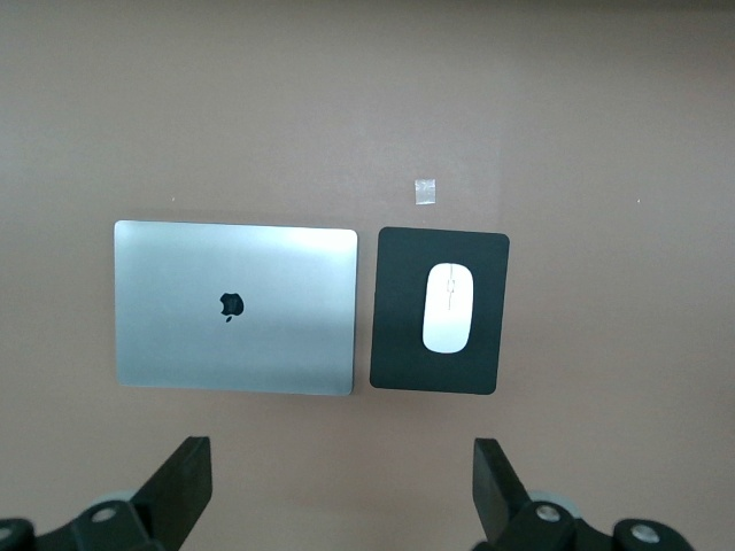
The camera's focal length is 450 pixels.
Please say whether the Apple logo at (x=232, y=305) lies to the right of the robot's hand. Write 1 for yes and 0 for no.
0

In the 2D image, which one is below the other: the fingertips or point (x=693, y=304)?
the fingertips

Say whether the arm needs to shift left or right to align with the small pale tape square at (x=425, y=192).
right

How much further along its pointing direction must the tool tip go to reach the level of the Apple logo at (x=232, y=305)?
39.3 cm

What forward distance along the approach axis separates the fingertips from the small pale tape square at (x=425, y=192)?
40.0 cm

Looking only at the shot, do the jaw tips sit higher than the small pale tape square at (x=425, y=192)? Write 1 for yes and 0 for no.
0

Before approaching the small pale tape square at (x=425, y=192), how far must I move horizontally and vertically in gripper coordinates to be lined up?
right by 7.7 cm; up by 13.7 cm

